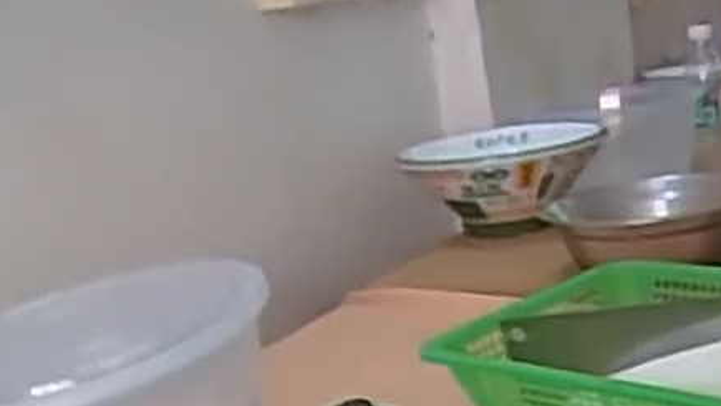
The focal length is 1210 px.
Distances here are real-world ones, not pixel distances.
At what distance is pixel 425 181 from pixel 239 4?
0.892ft

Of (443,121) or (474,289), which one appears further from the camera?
(443,121)

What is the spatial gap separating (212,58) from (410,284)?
0.404 metres

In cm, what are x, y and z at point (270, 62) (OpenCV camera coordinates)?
(-10.1, -16.1, 143.3)

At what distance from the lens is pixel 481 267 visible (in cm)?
117.9

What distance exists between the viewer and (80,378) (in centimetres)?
68.7

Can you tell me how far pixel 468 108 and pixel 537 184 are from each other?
378 millimetres

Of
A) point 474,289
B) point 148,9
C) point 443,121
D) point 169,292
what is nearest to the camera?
point 169,292

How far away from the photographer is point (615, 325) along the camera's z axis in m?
0.750

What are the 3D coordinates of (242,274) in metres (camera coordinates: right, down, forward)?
(-0.074, 0.045, 0.779)

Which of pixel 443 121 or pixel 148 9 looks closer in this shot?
pixel 148 9

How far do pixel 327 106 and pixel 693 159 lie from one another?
0.578m

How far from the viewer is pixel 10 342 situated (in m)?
0.711

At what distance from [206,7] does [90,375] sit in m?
0.711

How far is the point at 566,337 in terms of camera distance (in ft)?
2.525

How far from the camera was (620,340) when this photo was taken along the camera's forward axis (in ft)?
2.472

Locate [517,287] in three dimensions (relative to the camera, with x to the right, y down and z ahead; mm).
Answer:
(148, 79, 1130)

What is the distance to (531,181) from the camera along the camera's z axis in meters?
1.267

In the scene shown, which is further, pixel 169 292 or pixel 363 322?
pixel 363 322

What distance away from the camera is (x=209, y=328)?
72.8 centimetres

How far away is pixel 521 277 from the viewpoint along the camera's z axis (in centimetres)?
115.1

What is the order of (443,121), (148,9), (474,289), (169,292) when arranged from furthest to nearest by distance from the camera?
1. (443,121)
2. (148,9)
3. (474,289)
4. (169,292)

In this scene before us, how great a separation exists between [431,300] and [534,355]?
1.239 feet
